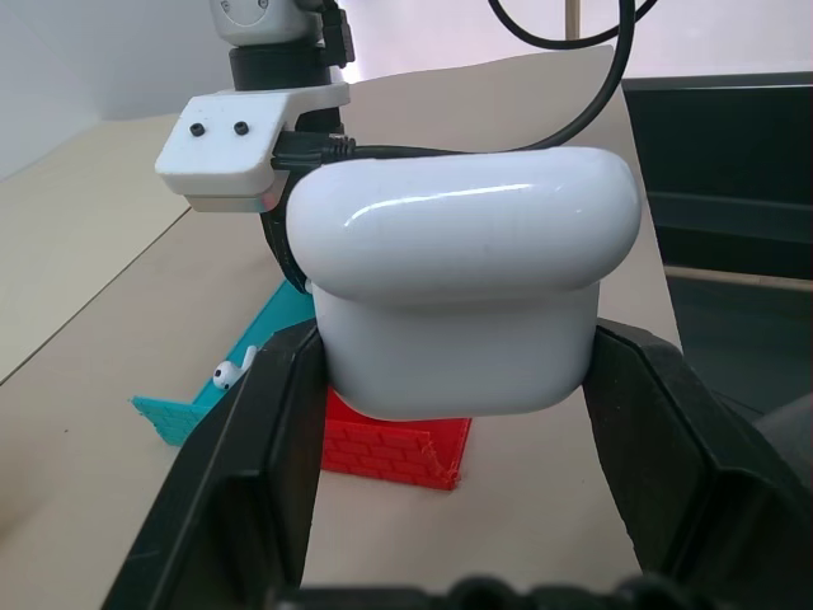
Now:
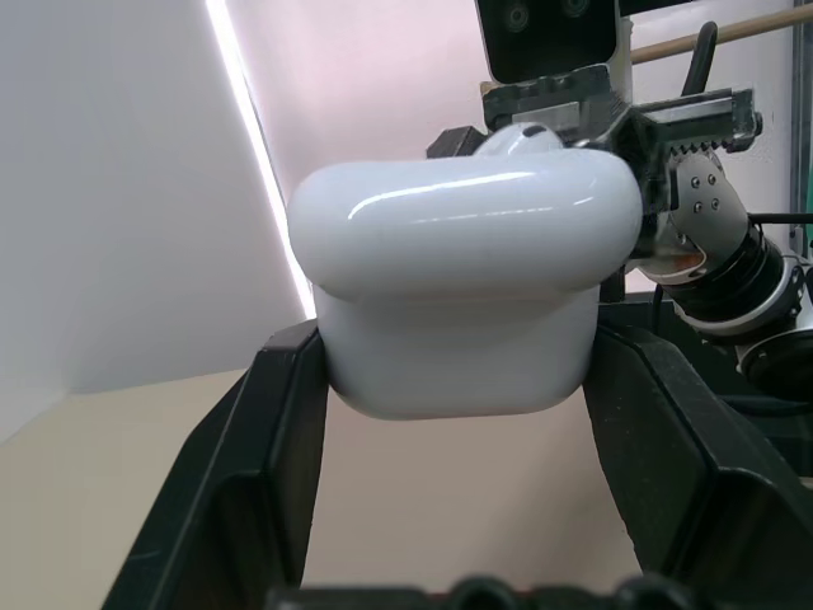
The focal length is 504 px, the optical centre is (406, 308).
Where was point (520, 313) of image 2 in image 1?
moved
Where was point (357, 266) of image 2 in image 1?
moved
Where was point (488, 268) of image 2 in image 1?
moved
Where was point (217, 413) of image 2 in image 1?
on the gripper
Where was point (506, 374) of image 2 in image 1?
moved
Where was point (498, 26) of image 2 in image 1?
out of view
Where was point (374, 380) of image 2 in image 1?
moved
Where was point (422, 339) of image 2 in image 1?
moved
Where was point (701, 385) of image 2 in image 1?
on the gripper
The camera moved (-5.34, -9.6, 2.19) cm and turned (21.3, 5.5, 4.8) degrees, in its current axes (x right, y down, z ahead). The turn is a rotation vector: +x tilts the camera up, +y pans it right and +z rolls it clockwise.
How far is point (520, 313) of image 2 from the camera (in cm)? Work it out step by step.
In image 1: it moved, so can't triangulate
Depth ≈ 8.3 cm
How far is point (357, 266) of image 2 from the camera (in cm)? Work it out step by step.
In image 1: it moved, so can't triangulate
Depth ≈ 6.9 cm
